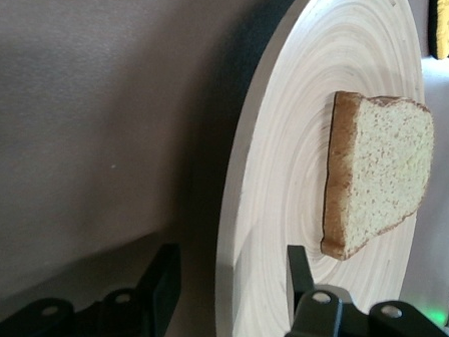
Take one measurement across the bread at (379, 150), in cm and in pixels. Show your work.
Real size ~ 10.9 cm
Endpoints: (373, 237), (384, 97)
Size in pixels = sqrt((384 - 373)**2 + (237 - 97)**2) = 140 px
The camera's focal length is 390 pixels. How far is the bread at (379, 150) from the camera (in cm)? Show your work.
Distance = focal length * real size / size in pixels = 390 * 10.9 / 140 = 30.4 cm
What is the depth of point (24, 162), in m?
0.121
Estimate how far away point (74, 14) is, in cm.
13.0
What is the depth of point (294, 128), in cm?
22.4
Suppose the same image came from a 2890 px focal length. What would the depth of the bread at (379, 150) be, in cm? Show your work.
Distance = focal length * real size / size in pixels = 2890 * 10.9 / 140 = 225.0 cm
